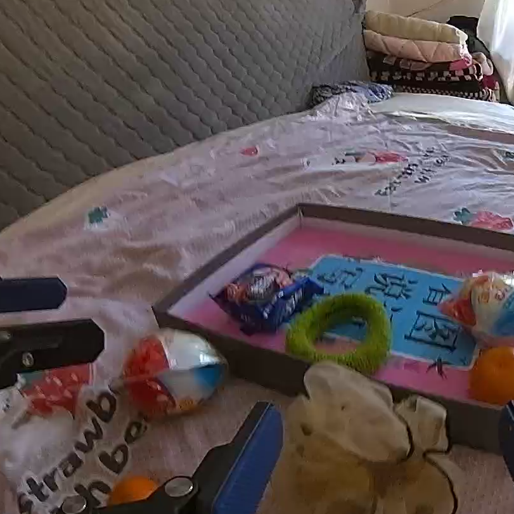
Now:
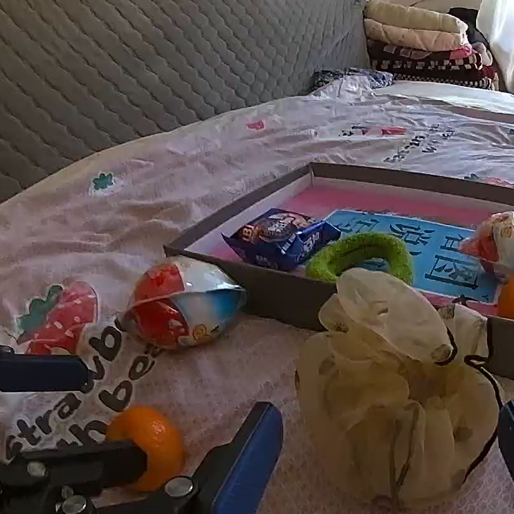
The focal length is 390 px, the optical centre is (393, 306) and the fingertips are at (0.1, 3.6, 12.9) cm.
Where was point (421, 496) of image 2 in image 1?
out of view
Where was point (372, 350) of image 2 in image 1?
[335, 450]
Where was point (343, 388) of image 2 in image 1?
[310, 481]
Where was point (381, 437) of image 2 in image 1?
out of view
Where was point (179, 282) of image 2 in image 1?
[164, 360]
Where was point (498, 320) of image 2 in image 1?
[463, 404]
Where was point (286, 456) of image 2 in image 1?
out of view
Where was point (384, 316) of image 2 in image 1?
[347, 415]
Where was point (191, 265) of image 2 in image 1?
[175, 340]
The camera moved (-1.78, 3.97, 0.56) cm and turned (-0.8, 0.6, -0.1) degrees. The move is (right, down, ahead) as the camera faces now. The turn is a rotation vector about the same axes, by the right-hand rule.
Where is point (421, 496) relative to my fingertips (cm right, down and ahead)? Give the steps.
Match in image 1: out of view, so can't triangulate
Estimated depth ≈ 13.3 cm
Right of the camera ≈ 1.0 cm
Down from the camera ≈ 7.1 cm
Offset = (right, down, depth) - fingertips = (1.0, 7.1, 13.3) - (0.1, 3.6, 12.9) = (0.9, 3.5, 0.4) cm
Would the fingertips close on that exact spot? no
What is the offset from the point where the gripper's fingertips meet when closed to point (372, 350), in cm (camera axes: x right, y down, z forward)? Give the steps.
Match in image 1: (335, 450)
Lens distortion: too large to triangulate
Estimated depth ≈ 14.2 cm
Right of the camera = (x - centre x) * depth / focal length = (372 - 393) * 14.2 / 390 = -0.8 cm
Down from the camera = (y - centre y) * depth / focal length = (350 - 306) * 14.2 / 390 = 1.6 cm
Offset = (right, down, depth) - fingertips = (-0.8, 1.6, 14.2) - (0.1, 3.6, 12.9) = (-0.9, -2.0, 1.3) cm
Would the fingertips close on that exact spot? no
